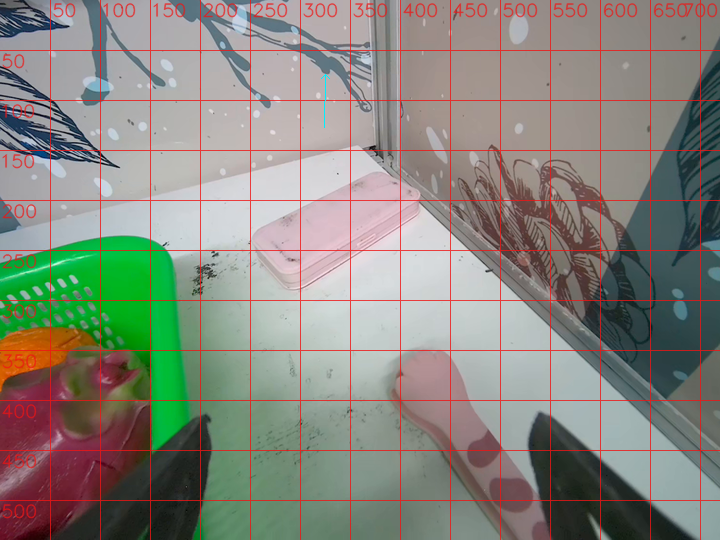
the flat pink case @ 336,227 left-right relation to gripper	Left.
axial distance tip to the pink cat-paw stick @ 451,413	7.4 centimetres.
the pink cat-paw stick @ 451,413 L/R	Right.
